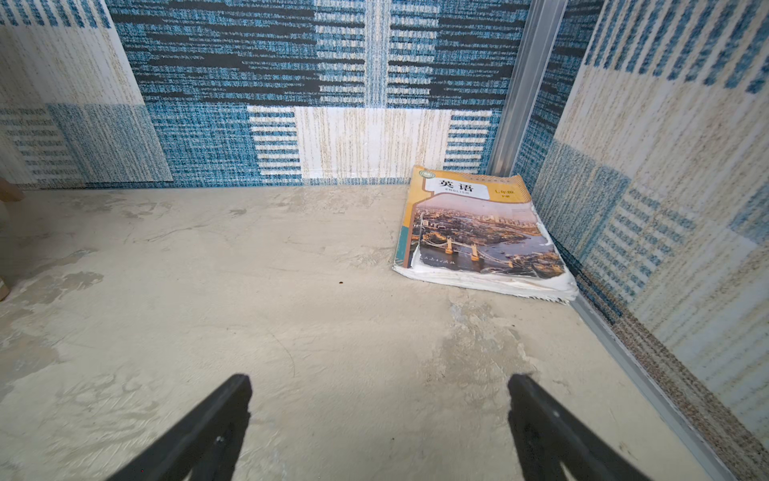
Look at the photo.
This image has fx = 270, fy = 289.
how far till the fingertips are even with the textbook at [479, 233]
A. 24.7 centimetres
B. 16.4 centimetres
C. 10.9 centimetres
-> A
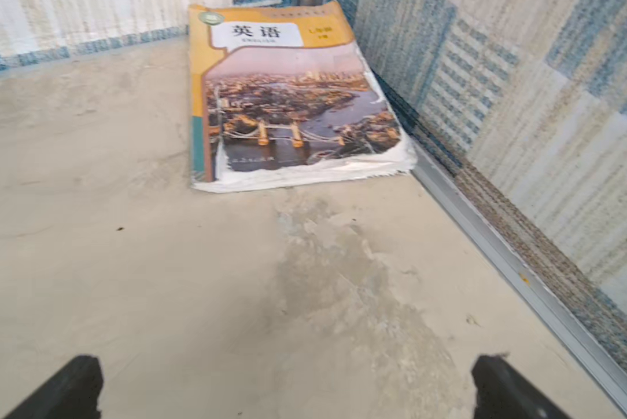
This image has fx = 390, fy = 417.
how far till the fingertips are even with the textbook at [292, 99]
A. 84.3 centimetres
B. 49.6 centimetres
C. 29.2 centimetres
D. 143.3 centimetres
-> C
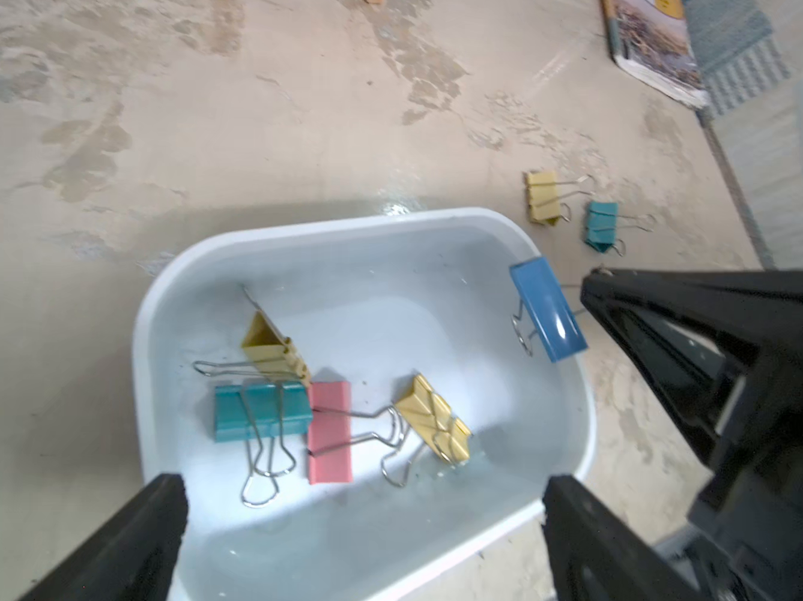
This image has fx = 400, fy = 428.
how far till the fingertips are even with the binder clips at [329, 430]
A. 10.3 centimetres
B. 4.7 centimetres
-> A
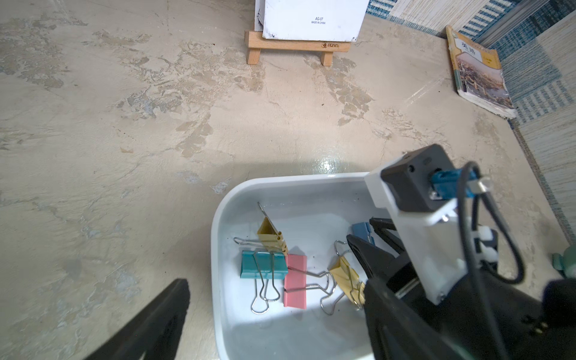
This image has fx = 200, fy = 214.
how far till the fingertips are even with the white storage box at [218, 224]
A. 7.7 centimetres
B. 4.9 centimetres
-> A
